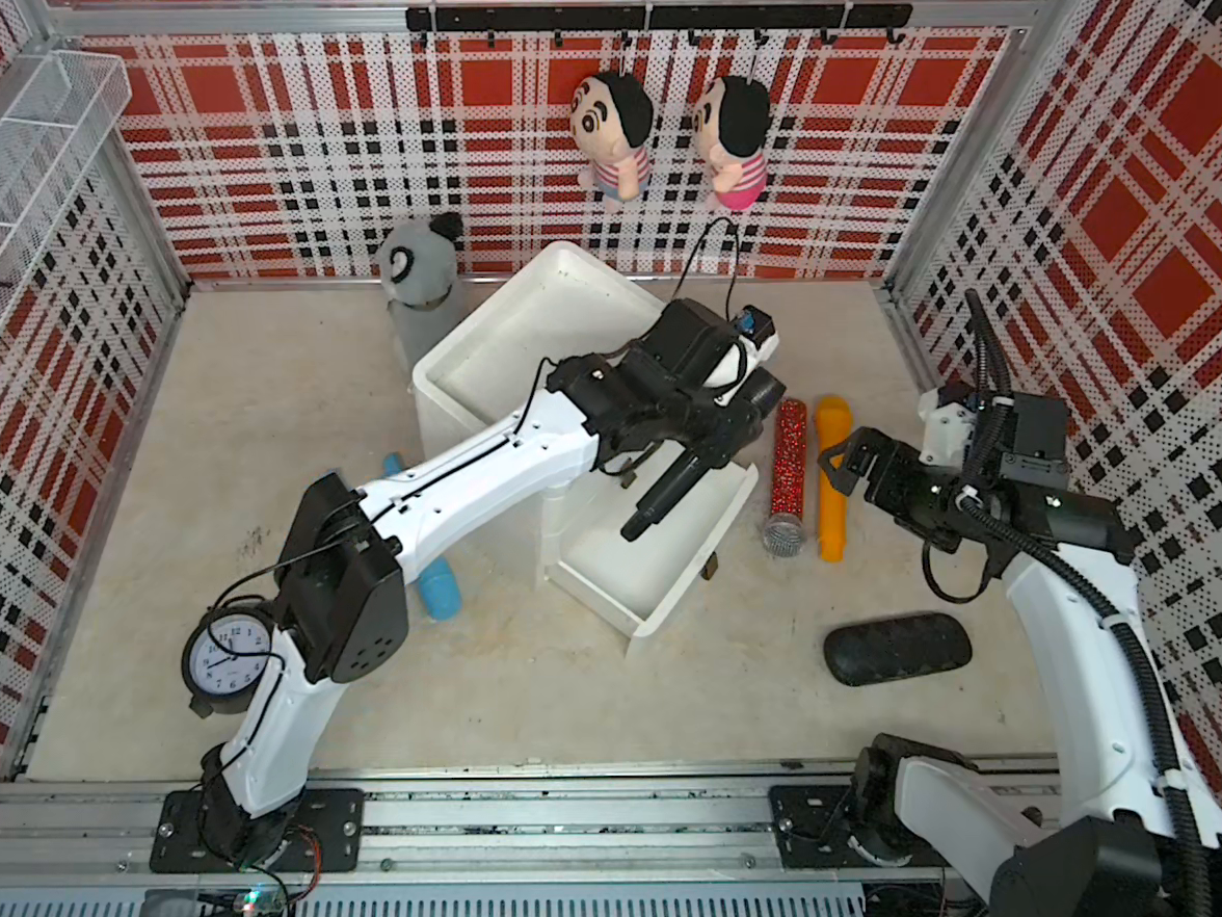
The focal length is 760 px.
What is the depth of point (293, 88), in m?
1.013
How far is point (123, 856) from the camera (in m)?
0.739
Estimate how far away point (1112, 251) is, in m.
0.844
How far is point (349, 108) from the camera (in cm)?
104.3
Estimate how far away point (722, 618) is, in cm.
89.9
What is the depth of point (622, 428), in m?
0.588
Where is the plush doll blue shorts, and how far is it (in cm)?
(612, 113), 93.0 cm
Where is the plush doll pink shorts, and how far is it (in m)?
(733, 119), 0.956 m
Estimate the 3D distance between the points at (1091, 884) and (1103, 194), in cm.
75.3
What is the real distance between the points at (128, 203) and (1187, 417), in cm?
129.8
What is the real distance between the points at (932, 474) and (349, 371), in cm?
80.2
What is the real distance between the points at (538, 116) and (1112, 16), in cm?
66.4
